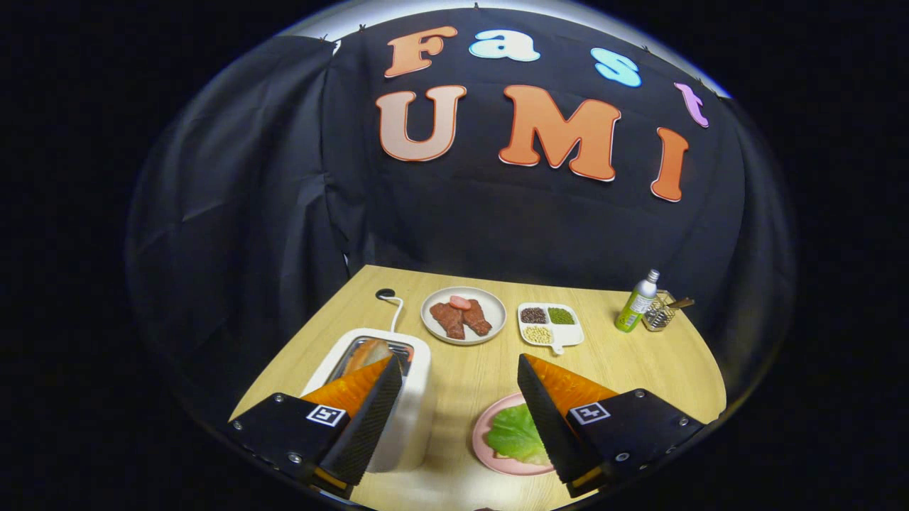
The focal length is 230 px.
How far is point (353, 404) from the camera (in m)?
0.08
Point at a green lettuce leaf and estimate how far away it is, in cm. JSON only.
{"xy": [506, 430], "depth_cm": 25.3}
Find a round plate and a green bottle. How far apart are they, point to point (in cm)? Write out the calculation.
Round plate: pixel (493, 309), depth ≈ 55.9 cm
Green bottle: pixel (642, 297), depth ≈ 42.3 cm
Difference in the image plane ≈ 35.0 cm
Depth difference = 55.9 − 42.3 = 13.6 cm
Distance = √(difference in the image plane² + depth difference²) = √(35.0² + 13.6²) = 37.5 cm
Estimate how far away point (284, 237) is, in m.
0.62
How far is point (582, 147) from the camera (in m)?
0.52
